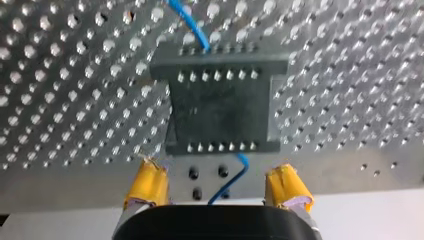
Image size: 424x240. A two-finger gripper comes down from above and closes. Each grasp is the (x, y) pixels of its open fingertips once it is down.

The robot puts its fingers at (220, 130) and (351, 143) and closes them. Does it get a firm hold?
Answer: No

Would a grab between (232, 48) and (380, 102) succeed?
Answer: No

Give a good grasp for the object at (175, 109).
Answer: [[146, 87], [292, 77]]

